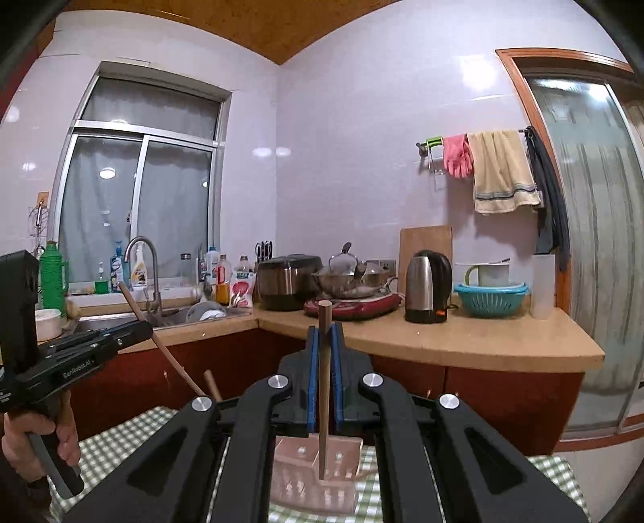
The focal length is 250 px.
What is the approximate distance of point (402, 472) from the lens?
0.04 m

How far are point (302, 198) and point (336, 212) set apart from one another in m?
0.31

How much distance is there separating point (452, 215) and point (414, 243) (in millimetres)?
220

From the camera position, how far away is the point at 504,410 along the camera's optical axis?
1.292ft

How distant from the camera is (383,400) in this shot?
68 millimetres

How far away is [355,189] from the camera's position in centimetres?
130.8

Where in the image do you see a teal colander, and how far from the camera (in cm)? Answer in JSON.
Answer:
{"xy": [490, 297], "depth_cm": 65.2}

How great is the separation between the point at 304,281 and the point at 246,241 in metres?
0.69

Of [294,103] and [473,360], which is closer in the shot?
[473,360]

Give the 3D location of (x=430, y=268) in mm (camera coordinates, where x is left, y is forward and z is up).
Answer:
(-336, 727, 10)

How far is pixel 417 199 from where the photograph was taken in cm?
108.4

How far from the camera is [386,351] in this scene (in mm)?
590

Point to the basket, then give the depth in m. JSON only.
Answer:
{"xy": [314, 482], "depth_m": 0.240}

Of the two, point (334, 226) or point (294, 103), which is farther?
point (294, 103)

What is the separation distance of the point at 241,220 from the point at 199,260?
1.410 feet

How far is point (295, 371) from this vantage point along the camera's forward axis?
3.40 inches

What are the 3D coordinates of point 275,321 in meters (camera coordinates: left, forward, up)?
(0.182, 0.904, -0.187)

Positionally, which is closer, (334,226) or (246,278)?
(246,278)

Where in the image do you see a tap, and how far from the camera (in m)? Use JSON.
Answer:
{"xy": [156, 276], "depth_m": 1.013}

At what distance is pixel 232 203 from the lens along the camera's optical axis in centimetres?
149.4
